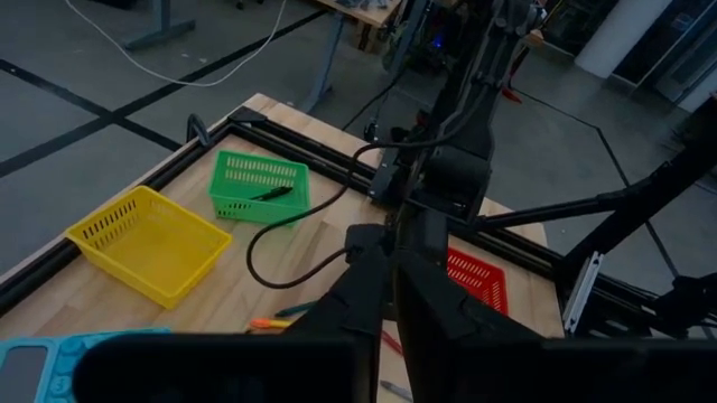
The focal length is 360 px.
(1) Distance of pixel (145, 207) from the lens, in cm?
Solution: 50.3 cm.
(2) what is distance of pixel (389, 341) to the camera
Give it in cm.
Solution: 51.4 cm.
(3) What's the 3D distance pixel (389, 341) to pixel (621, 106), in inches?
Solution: 248.2 in.
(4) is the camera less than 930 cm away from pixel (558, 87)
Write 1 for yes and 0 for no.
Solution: 1
